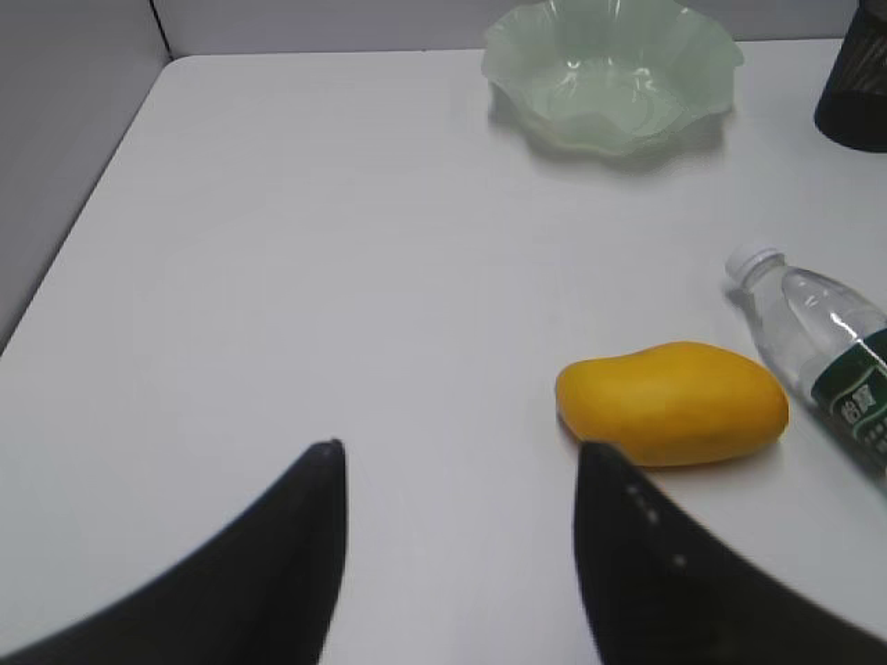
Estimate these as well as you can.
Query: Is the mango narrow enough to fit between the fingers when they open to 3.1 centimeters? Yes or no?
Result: no
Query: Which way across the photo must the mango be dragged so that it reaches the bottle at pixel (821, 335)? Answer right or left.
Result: right
